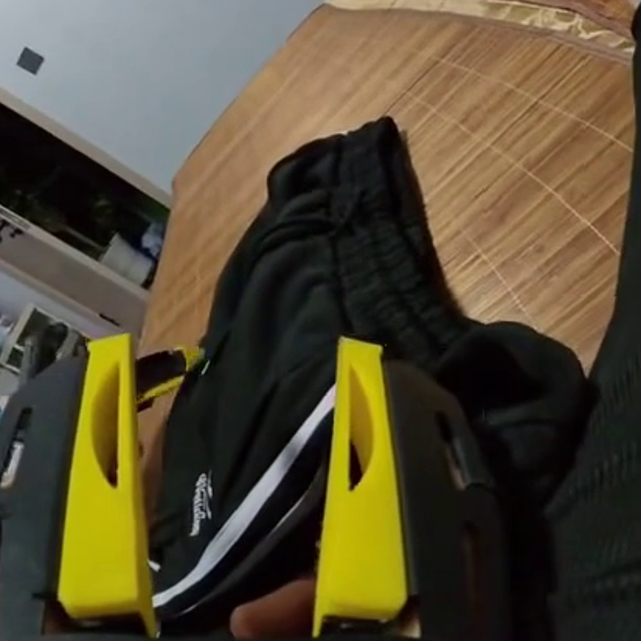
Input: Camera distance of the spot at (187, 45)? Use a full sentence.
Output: Relative to the camera, the spot at (187, 45) sits at a depth of 5.4 feet.
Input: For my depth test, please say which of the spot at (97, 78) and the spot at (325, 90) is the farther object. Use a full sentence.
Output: When the spot at (97, 78) and the spot at (325, 90) are compared by camera distance, the farther is the spot at (97, 78).
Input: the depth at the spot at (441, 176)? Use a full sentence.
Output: The distance from the camera to the spot at (441, 176) comes out to 1.3 feet.
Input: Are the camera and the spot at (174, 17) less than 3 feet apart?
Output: no
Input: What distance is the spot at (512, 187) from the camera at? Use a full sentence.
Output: Looking through the camera, the spot at (512, 187) is about 1.1 feet away.
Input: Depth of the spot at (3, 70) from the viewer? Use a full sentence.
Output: The spot at (3, 70) lies at roughly 4.9 feet from the camera.
